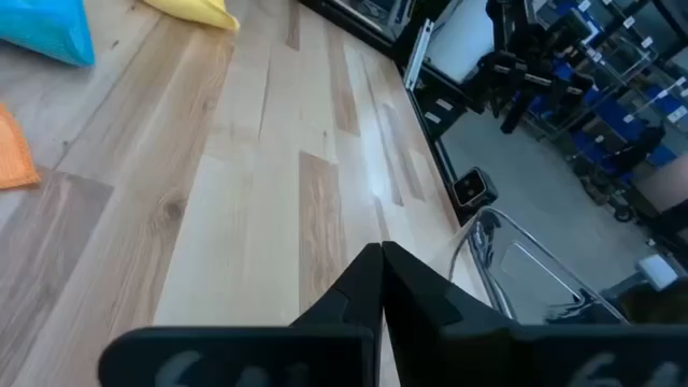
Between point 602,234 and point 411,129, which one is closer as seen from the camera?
point 411,129

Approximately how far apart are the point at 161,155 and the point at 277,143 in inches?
4.39

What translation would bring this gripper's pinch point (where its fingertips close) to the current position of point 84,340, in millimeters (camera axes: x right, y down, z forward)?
(-133, 48, 52)

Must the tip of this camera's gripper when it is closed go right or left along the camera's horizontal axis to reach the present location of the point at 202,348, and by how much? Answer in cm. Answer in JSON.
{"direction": "left", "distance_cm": 2.5}

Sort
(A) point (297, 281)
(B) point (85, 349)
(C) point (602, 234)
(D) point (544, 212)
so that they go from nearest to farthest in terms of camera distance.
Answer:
(B) point (85, 349), (A) point (297, 281), (D) point (544, 212), (C) point (602, 234)

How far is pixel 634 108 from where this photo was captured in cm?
326.3

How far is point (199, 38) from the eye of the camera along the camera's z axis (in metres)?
0.38

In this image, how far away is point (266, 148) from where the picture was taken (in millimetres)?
323

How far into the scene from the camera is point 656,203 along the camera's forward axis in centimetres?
333.5

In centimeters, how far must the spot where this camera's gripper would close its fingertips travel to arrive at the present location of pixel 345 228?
20.6

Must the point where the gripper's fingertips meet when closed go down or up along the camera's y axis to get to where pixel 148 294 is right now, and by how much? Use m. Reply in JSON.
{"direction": "down", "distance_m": 0.034}

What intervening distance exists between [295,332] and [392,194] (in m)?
0.37

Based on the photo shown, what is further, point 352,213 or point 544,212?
point 544,212

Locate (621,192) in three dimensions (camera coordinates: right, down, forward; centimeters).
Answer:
(279.0, -4.1, 349.4)

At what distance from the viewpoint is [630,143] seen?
3.36 meters

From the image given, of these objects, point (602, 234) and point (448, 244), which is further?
point (602, 234)

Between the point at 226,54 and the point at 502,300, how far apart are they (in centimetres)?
41.0

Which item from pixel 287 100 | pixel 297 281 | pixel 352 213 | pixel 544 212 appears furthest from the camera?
pixel 544 212

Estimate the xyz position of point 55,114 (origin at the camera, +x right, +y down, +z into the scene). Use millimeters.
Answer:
(-189, -54, 223)

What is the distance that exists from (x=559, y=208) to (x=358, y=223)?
340.6 cm

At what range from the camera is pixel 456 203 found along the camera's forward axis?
0.47m

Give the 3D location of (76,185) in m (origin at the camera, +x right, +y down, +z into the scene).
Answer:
(-0.160, -0.007, 0.203)

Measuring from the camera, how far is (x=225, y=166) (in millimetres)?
280

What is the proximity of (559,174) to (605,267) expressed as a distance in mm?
1266

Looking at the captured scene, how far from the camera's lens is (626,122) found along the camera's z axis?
3331mm

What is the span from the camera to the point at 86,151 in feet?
0.72

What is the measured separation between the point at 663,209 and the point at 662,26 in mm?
1657
